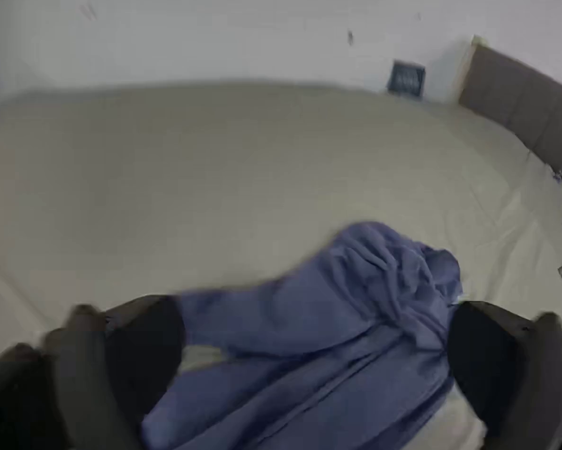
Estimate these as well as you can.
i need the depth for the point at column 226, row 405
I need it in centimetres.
25.3
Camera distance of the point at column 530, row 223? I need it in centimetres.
45.2
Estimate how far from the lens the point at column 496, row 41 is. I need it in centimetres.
81.3
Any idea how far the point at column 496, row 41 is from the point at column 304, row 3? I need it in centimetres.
102.1
